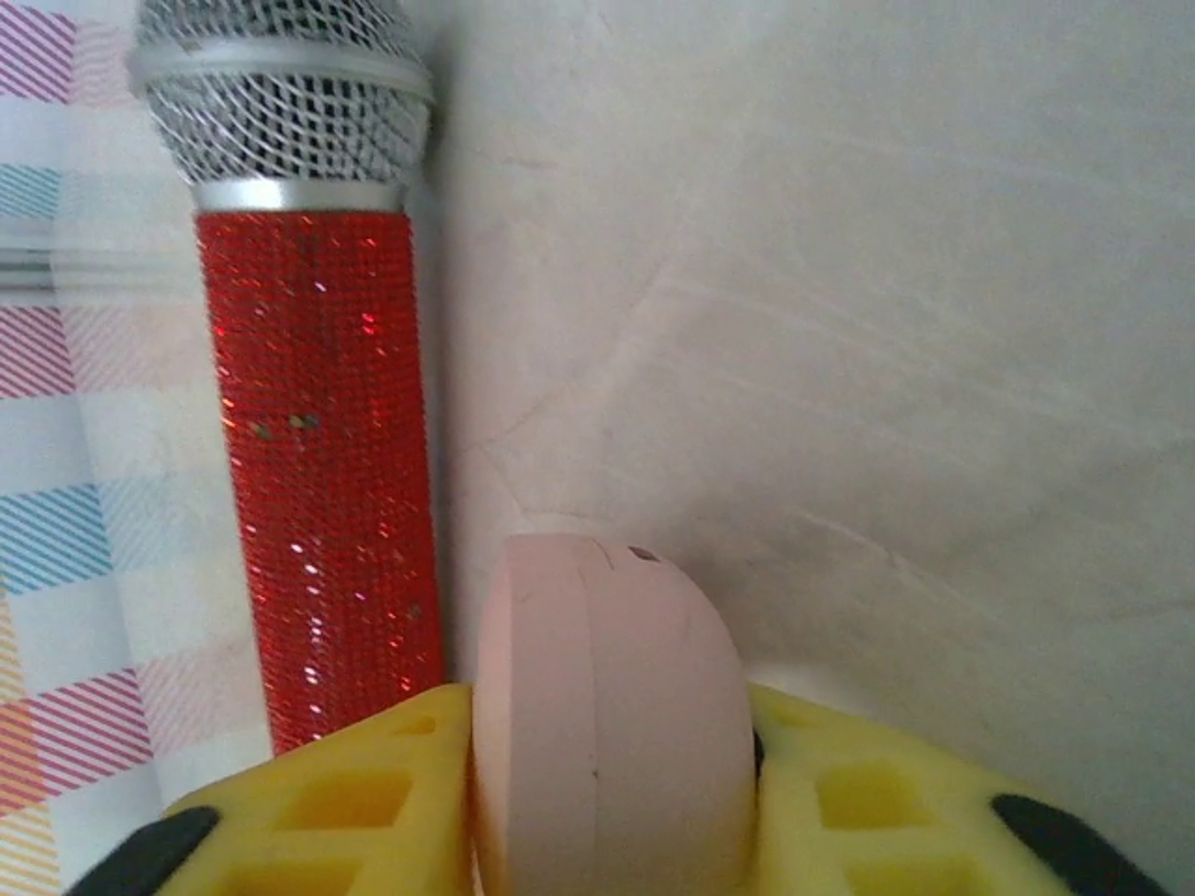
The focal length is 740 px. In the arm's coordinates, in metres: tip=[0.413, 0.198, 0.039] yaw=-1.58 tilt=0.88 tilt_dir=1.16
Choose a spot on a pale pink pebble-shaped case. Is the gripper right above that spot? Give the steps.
Pale pink pebble-shaped case: at (607, 727)
Where the gripper would land: (731, 664)
Offset right in the picture: about 0.018 m (measured in the arm's xy plane; from this camera angle, the point appears left of the landing spot)
Offset up in the picture: about 0.013 m (measured in the arm's xy plane; from this camera angle, the point appears below the landing spot)
Picture right, in the arm's axes = (cos(yaw), sin(yaw)) = (cos(-1.58), sin(-1.58)) = (-0.009, -1.000)
Picture up, in the arm's axes = (-sin(yaw), cos(yaw)) = (1.000, -0.009)
Move = offset right * picture right + offset up * picture up = 0.018 * (-0.009, -1.000) + 0.013 * (1.000, -0.009) = (0.013, -0.018) m
Target = tip + move = (0.413, 0.198) + (0.013, -0.018) = (0.426, 0.180) m
Length of the move = sqrt(0.013^2 + (-0.018)^2) = 0.022 m
Lined up (within 0.02 m)? 0.022 >= 0.02, so no
